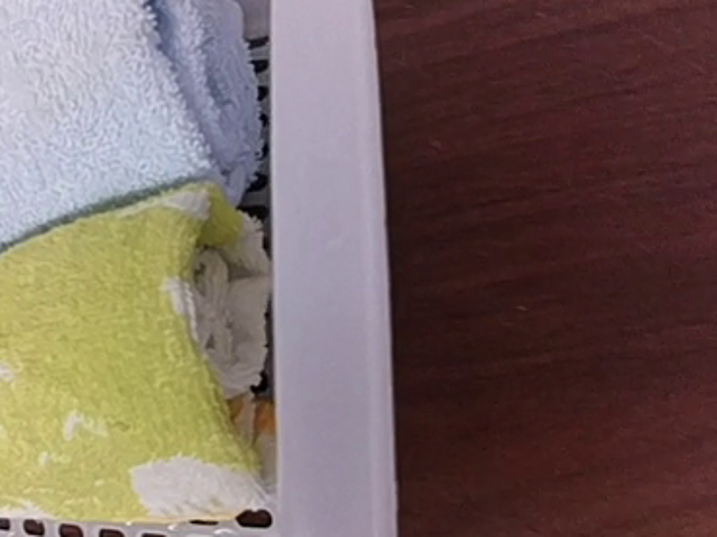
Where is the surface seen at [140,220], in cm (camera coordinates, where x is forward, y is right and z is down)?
(13.1, -4.5, -1.0)

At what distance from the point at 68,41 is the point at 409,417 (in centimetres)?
13.3

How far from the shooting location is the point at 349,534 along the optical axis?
0.072m

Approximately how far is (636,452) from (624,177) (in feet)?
0.262

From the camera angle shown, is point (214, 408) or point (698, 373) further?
point (698, 373)

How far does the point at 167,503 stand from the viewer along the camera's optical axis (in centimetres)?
13.0

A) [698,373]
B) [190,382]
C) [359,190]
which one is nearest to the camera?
[359,190]

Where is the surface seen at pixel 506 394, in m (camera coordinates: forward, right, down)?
(0.178, 0.042, 0.035)

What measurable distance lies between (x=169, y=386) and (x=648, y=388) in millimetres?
129

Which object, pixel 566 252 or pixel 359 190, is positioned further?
pixel 566 252

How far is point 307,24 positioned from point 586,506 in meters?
0.149

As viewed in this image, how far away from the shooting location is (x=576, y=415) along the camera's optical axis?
0.571ft

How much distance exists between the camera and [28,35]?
0.457 feet

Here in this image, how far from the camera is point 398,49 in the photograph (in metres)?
0.202

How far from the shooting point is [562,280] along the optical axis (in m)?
0.181

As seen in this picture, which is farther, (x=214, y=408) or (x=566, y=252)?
(x=566, y=252)

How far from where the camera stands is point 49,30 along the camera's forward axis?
0.138m

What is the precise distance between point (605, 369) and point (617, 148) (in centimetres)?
6.6

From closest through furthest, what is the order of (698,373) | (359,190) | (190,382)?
1. (359,190)
2. (190,382)
3. (698,373)

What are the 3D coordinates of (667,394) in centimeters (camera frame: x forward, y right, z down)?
(17.1, 8.8, 3.4)

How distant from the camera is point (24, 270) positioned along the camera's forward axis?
0.136 metres

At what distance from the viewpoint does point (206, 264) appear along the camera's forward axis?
0.136m

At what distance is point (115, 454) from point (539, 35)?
171 millimetres
